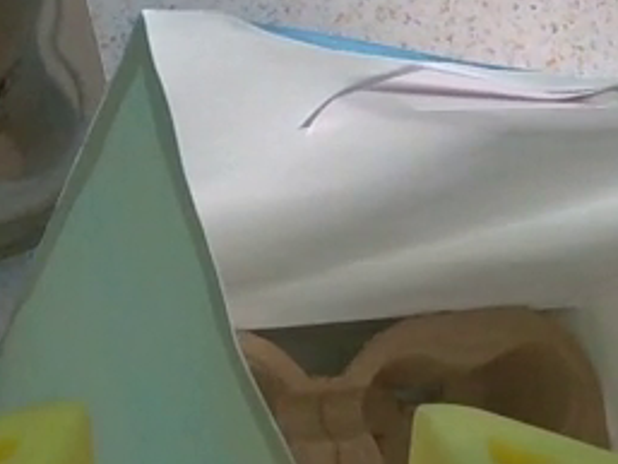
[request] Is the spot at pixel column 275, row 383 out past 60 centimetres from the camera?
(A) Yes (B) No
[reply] B
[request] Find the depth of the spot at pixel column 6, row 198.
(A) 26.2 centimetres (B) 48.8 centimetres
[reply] A
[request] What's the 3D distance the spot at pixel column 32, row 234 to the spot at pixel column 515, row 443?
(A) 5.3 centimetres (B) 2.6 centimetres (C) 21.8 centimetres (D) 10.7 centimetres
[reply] C
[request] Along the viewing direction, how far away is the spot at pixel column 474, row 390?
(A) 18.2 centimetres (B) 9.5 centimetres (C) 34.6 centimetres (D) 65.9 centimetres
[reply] C
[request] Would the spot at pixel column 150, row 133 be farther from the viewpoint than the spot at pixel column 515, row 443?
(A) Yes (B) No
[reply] A
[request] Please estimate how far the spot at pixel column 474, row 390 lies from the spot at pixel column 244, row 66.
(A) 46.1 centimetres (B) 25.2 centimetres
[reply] B
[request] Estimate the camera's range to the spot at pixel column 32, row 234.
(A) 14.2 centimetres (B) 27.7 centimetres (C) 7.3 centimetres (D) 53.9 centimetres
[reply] B
